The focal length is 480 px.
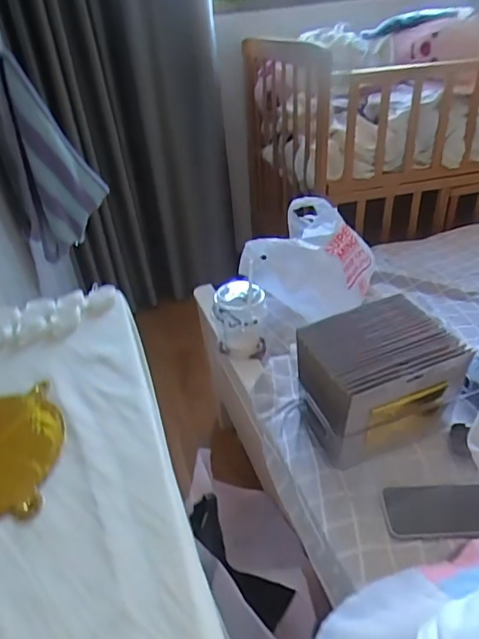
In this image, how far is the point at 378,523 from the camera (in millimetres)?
630

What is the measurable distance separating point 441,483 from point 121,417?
51.7 cm

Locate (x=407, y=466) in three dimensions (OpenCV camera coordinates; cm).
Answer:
(24.5, 21.4, 69.4)

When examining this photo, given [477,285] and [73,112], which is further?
[73,112]

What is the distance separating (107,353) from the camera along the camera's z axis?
0.409 meters

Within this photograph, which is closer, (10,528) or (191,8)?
(10,528)

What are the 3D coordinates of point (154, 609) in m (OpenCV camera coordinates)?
(-0.041, 0.138, 0.227)

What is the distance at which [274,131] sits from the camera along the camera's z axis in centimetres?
158.9

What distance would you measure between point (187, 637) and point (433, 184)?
1420 millimetres

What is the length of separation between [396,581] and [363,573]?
0.153 feet

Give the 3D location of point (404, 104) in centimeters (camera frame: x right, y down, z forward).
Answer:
(47.4, -61.6, 136.7)

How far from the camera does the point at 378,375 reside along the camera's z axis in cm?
62.8

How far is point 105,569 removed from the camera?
0.808 feet

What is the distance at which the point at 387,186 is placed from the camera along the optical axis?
135.5 centimetres

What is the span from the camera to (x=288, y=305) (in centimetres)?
102.4

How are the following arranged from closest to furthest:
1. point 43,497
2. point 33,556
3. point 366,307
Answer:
1. point 33,556
2. point 43,497
3. point 366,307

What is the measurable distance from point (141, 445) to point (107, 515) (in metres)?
0.053

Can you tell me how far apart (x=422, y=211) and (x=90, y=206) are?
3.554 feet

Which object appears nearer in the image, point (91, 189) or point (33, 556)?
point (33, 556)

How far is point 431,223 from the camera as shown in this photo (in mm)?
1599

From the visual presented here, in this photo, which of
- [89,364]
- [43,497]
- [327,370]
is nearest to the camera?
[43,497]

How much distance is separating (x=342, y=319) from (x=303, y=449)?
0.208 m

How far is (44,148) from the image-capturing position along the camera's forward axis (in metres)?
0.701
